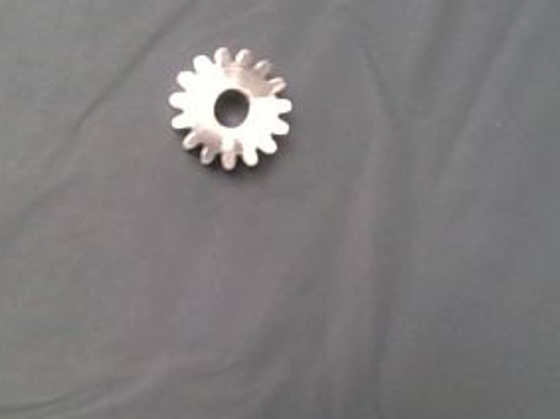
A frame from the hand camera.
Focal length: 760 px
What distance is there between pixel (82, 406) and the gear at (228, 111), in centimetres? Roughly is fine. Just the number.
15
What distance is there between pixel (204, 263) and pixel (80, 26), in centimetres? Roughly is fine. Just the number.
12
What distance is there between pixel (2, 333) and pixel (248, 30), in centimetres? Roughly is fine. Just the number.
18
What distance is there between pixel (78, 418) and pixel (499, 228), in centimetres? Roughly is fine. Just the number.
22
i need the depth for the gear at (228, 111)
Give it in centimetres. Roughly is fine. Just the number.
33
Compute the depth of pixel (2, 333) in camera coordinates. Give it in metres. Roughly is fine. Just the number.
0.34
